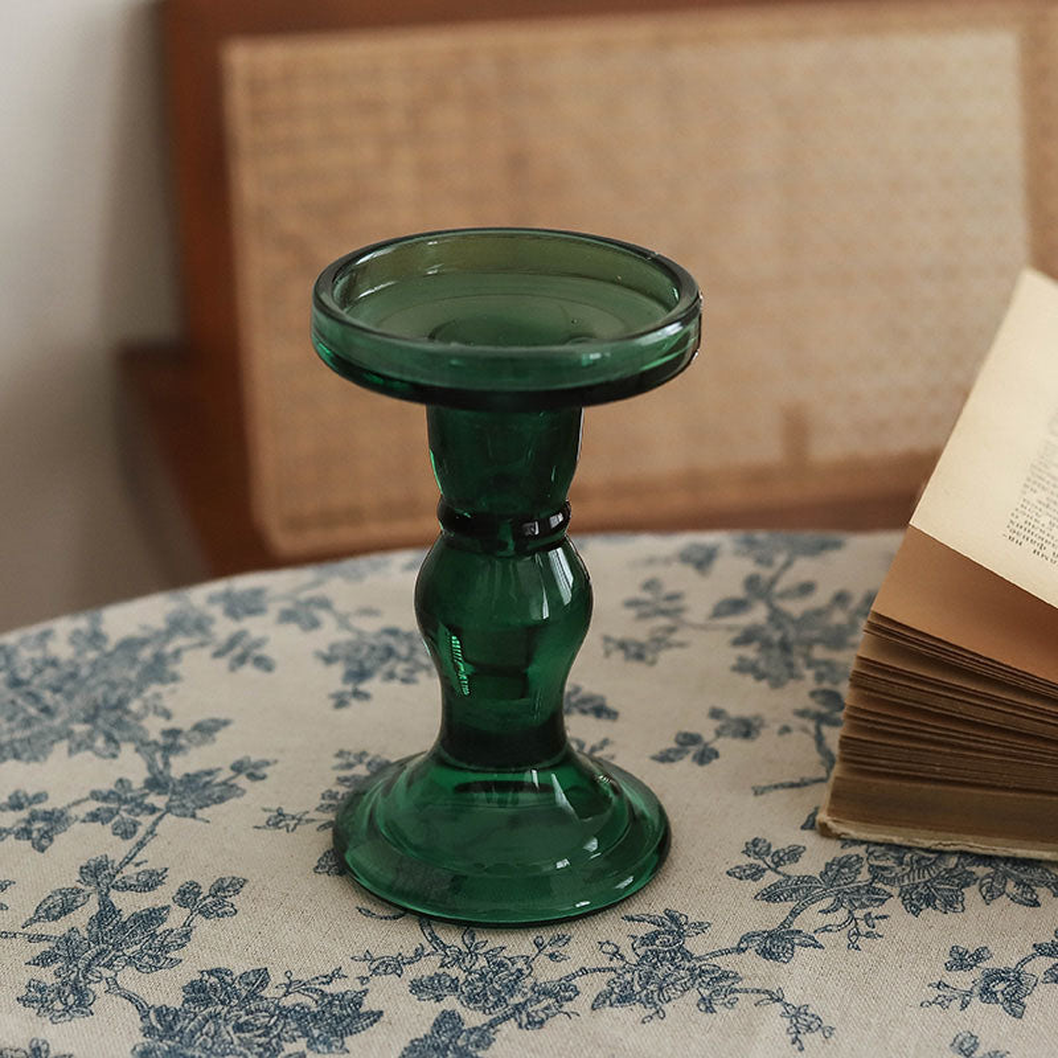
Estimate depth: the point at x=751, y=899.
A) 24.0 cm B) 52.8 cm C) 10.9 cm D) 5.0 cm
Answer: B
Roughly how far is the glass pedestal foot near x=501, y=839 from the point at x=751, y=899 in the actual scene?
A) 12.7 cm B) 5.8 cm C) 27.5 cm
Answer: B
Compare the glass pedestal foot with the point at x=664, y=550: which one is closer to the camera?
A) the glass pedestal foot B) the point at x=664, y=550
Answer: A
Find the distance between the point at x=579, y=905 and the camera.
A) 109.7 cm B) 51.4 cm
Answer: B
